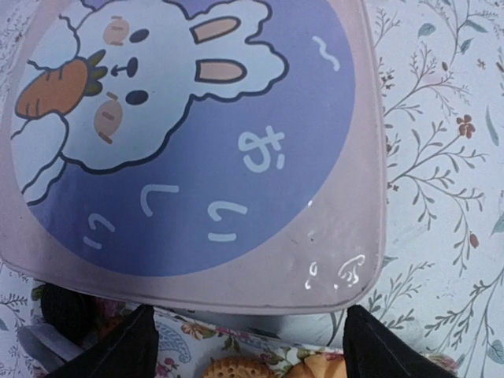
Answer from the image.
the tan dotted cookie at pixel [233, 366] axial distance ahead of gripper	7 millimetres.
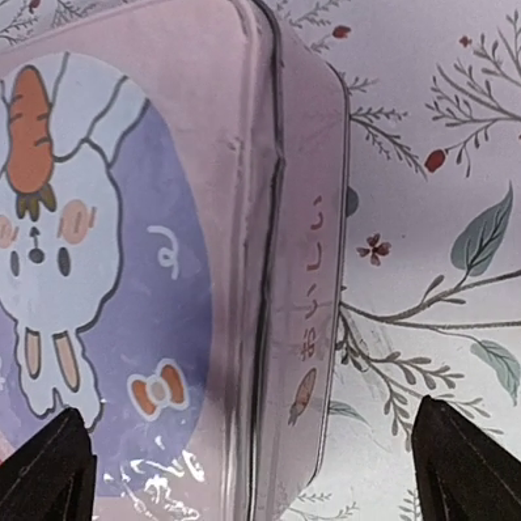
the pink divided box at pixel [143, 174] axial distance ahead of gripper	48 millimetres.
